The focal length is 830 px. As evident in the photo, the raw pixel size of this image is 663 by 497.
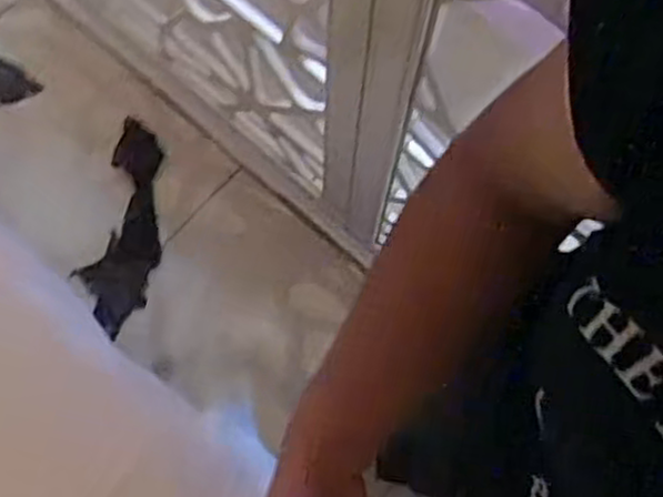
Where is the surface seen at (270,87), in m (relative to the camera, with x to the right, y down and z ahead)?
(-0.091, -0.240, 1.224)

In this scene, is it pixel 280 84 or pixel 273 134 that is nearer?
pixel 280 84

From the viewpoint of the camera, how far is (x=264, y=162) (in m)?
1.44

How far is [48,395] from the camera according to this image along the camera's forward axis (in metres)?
0.99

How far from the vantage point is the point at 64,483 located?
0.98 metres

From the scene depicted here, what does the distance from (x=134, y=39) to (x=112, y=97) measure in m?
0.11

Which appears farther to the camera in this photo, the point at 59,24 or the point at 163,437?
the point at 59,24

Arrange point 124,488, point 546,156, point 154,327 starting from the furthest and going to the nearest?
1. point 154,327
2. point 124,488
3. point 546,156

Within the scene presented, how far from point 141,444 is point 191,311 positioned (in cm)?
42.4

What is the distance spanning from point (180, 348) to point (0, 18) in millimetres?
726

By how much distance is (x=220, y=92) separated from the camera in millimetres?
1385

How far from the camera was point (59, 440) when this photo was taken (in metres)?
0.99

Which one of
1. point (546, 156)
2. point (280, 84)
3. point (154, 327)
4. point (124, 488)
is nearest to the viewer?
point (546, 156)

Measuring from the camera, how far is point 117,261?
1.38m

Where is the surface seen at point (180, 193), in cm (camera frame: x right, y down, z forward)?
(-26.0, -9.5, 141.3)

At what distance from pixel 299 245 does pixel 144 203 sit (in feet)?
0.90

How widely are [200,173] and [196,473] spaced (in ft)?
1.93

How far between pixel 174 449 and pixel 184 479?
0.125 feet

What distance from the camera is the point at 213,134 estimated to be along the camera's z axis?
1465 mm

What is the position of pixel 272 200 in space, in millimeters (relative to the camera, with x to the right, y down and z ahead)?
(-102, -83, 1418)

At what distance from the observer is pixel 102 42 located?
1.46 meters

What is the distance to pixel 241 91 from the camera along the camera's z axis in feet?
4.23
